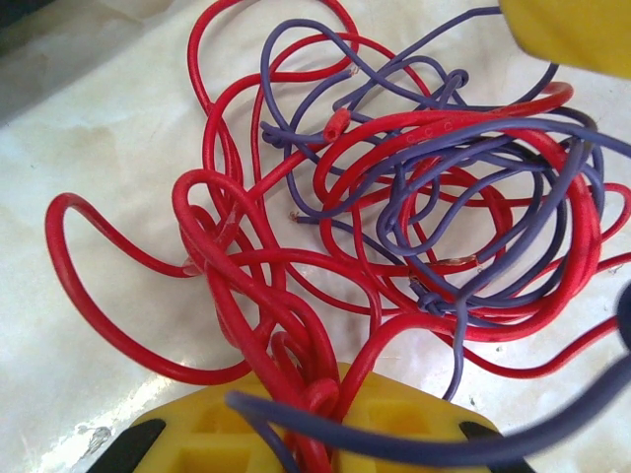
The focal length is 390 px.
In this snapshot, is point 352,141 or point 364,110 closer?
point 352,141

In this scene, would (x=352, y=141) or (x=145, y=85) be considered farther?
(x=145, y=85)

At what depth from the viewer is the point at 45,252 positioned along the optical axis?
0.093 meters

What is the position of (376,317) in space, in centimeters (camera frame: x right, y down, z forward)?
(1.6, 1.9, 9.3)

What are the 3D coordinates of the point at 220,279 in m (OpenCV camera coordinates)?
(-0.015, 0.007, 0.065)

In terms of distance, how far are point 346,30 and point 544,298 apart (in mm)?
96

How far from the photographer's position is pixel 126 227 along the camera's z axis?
0.319 feet

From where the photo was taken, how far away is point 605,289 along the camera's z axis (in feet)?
0.390

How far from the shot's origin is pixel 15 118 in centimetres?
9.8

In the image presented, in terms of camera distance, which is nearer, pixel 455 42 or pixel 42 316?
pixel 42 316

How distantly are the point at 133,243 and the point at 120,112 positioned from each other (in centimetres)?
3.6

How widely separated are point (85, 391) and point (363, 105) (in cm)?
10.5

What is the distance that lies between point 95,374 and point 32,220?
4.1 cm

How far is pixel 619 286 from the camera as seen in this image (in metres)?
0.120

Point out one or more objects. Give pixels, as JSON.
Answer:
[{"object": "cables", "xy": [414, 197]}]

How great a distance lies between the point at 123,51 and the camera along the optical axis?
10.7 centimetres

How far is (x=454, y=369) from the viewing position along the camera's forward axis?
4.11 inches

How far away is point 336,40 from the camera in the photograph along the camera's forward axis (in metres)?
0.112
